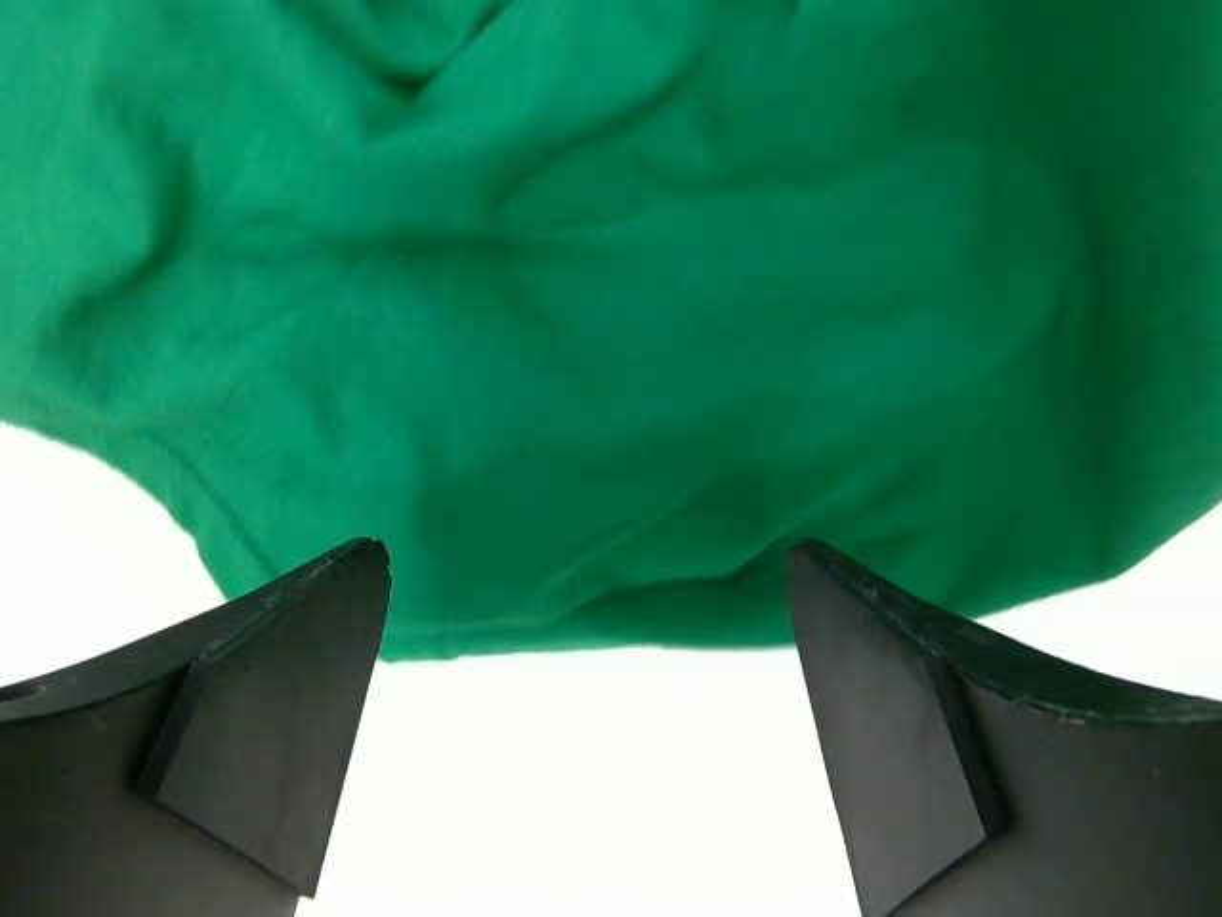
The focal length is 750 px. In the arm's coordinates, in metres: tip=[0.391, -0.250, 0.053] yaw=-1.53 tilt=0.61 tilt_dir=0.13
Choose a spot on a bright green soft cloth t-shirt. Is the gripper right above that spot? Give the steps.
Bright green soft cloth t-shirt: pixel (587, 304)
Where the gripper would land: (595, 518)
Gap right in the picture: about -0.002 m
Gap up in the picture: about 0.046 m
Picture right, in the arm's axes = (cos(yaw), sin(yaw)) = (cos(-1.53), sin(-1.53)) = (0.041, -0.999)
Picture up, in the arm's axes = (-sin(yaw), cos(yaw)) = (0.999, 0.041)
Move = gap right * picture right + gap up * picture up = -0.002 * (0.041, -0.999) + 0.046 * (0.999, 0.041) = (0.046, 0.004) m
New position = tip + move = (0.391, -0.250) + (0.046, 0.004) = (0.437, -0.246) m
Length of the move = sqrt(0.046^2 + 0.004^2) = 0.046 m
Lined up (within 0.02 m)? 0.046 >= 0.02, so no
